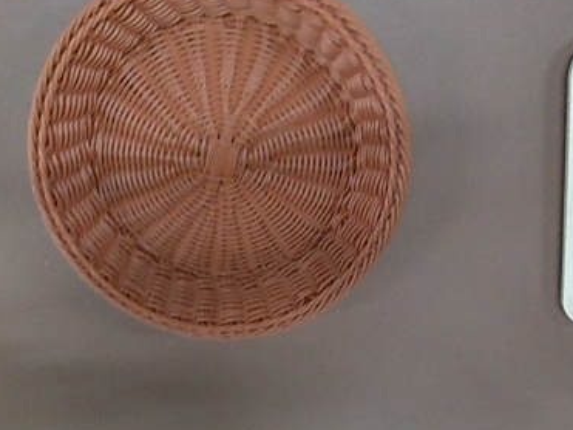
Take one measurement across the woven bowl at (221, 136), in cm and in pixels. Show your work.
True span ≈ 28.6 cm
Opposite edges: (30, 147), (408, 147)
Span in the image = 408 - 30 = 378 px
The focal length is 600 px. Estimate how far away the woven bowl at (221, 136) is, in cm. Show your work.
Distance from the camera = focal length · true span / span in the image = 600 · 28.6 / 378 = 45.4 cm
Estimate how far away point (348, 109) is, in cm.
48.0
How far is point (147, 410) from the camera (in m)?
0.611
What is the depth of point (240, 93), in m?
0.480
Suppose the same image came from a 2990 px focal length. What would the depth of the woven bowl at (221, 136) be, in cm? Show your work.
Distance from the camera = focal length · true span / span in the image = 2990 · 28.6 / 378 = 226.2 cm
